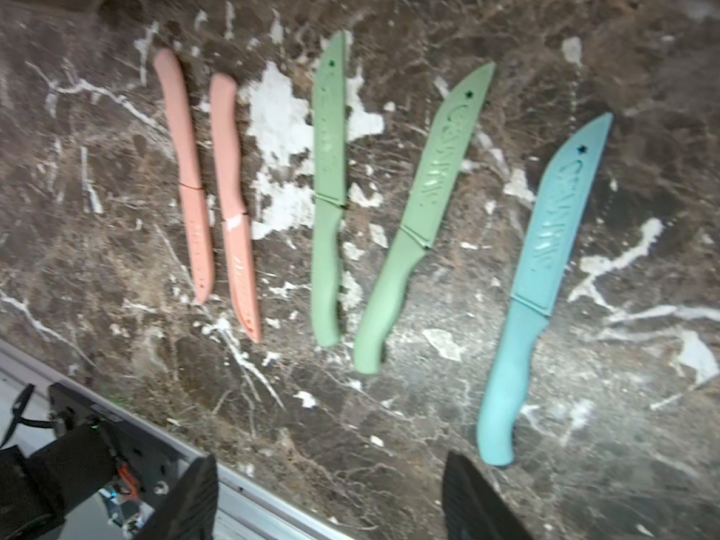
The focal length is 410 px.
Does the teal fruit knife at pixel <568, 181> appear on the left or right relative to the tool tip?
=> Right.
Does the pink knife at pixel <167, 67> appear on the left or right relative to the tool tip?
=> Left.
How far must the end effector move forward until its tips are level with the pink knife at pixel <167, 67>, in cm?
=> 23.5cm.
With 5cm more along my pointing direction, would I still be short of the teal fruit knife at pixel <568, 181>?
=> Yes.
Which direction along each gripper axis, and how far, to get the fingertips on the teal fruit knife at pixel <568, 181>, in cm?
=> 10.6cm to the right, 3.2cm up, 11.3cm forward.
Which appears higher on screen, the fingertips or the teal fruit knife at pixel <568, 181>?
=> The teal fruit knife at pixel <568, 181>.
